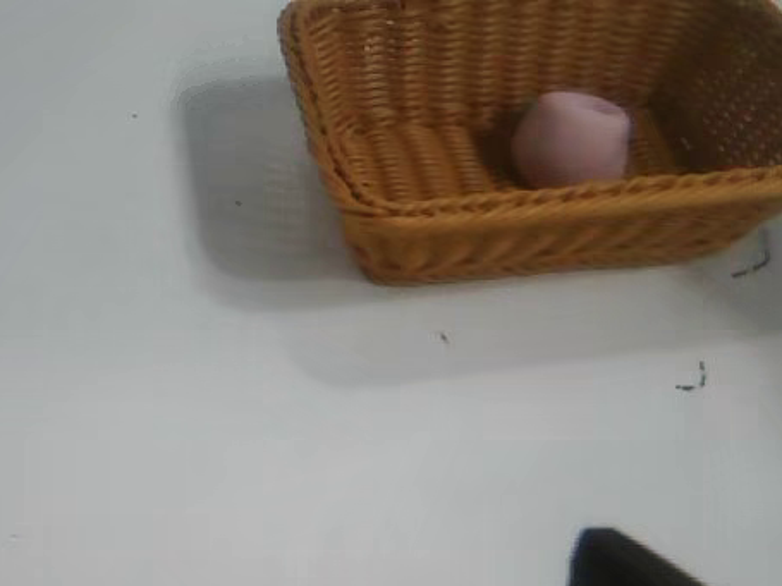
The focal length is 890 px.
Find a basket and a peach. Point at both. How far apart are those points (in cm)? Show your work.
Basket: at (399, 172), depth: about 48.3 cm
Peach: at (571, 138), depth: about 44.3 cm
Difference across the image: about 8.0 cm
Depth difference = 48.3 - 44.3 = 4.0 cm
Distance = sqrt(difference across the image^2 + depth difference^2) = sqrt(8.0^2 + 4.0^2) = 8.9 cm
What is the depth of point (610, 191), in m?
0.37
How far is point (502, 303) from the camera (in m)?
0.43
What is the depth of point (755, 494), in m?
0.38
